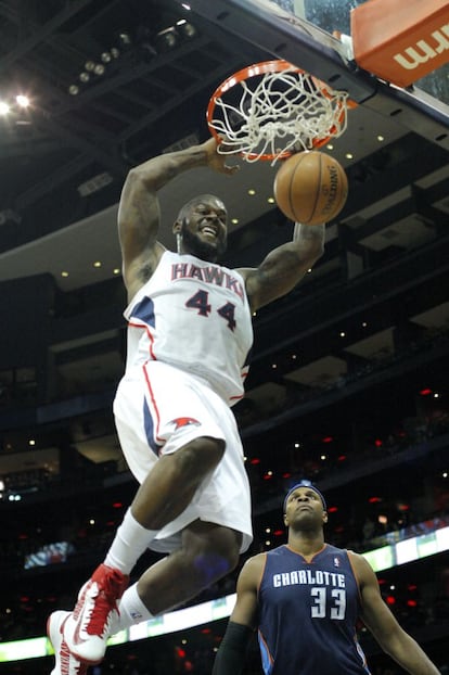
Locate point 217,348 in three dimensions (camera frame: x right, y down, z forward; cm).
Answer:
(-3, 5, 439)

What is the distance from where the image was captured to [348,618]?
4.79 meters

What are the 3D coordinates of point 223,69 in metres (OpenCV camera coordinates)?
(-0.01, -6.08, 24.33)

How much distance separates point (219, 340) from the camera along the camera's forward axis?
4.40 m

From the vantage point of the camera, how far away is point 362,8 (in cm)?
545

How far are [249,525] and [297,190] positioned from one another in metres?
1.59

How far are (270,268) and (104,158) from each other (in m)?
22.7

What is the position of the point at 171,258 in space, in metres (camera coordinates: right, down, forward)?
(-0.23, -0.34, 4.62)

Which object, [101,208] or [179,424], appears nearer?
[179,424]

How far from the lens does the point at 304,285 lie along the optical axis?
98.5 ft

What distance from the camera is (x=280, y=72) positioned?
5754 millimetres

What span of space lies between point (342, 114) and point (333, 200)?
842 millimetres

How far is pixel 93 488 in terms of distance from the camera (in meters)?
30.0

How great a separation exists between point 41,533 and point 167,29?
16917 mm

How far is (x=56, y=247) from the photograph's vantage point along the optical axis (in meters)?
31.3

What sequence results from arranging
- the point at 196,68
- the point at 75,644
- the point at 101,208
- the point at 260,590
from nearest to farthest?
1. the point at 75,644
2. the point at 260,590
3. the point at 196,68
4. the point at 101,208

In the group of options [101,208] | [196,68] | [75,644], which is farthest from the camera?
[101,208]

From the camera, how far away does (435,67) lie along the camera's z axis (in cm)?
539

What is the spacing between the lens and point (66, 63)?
24.5 m

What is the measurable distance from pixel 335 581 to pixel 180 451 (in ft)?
4.64

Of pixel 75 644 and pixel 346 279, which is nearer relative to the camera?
pixel 75 644

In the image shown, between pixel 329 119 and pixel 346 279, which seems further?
pixel 346 279

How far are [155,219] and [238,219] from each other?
26480 mm
